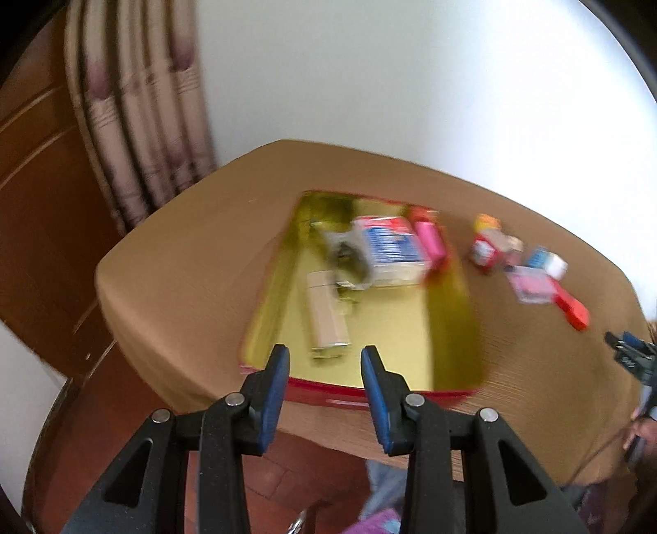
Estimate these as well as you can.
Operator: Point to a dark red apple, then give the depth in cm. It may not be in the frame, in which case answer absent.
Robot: absent
